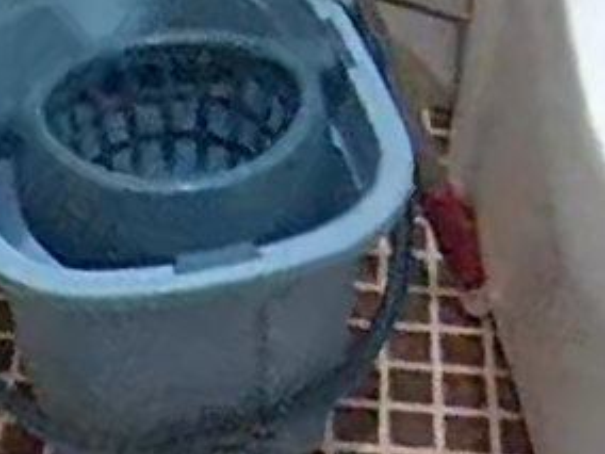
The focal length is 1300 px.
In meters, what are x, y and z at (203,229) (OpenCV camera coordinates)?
(-0.067, 0.001, 0.881)

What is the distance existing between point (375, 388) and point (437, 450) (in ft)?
0.23

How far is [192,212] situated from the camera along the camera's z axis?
0.89 m

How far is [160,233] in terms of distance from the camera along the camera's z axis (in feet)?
2.95

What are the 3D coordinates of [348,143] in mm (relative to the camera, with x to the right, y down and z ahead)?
(30, -55, 868)

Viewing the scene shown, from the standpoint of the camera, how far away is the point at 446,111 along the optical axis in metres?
1.32

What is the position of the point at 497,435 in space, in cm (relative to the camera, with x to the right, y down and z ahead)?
(15.4, 16.6, 104.7)

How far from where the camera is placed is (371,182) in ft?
2.86

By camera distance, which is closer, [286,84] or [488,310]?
[286,84]

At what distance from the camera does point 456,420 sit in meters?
1.05

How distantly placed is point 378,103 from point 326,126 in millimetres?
38

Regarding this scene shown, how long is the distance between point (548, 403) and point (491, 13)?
34.8 cm

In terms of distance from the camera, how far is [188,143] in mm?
906

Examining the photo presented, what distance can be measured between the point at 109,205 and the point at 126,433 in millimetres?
189

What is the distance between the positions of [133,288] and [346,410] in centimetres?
33.7

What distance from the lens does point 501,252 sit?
1.12m

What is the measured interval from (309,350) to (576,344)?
22.7cm

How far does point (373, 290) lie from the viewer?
113.5cm

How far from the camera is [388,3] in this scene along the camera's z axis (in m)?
1.23
